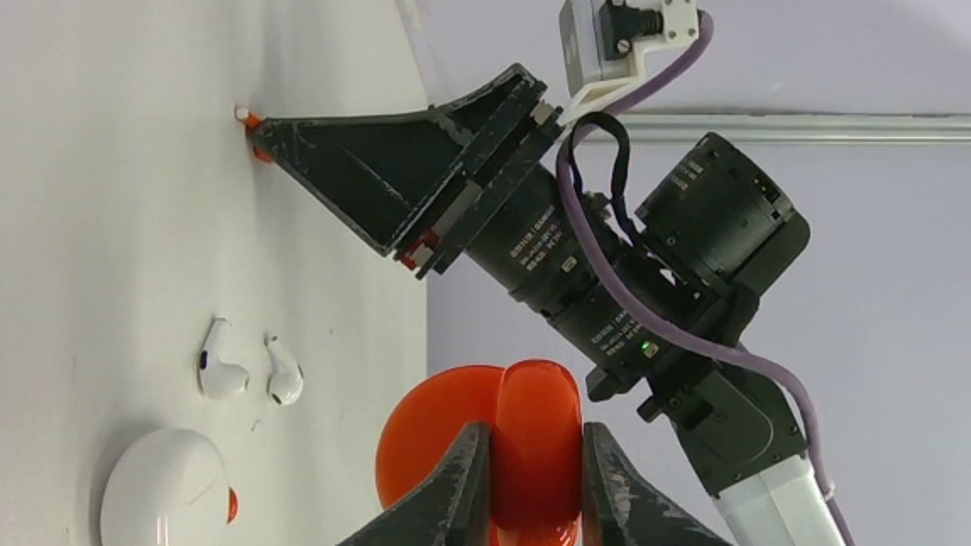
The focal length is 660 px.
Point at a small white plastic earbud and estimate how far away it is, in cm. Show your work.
Pixel: (222, 381)
Edge pixels: (207, 336), (230, 396)
Size in pixels = √((230 - 207)² + (396 - 336)²) = 64 px
True size ≈ 2.5 cm
Depth = focal length · true size / size in pixels = 660 · 2.5 / 64 = 25.8 cm
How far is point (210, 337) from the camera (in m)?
0.248
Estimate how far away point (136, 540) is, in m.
0.182
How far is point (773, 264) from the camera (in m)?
0.316
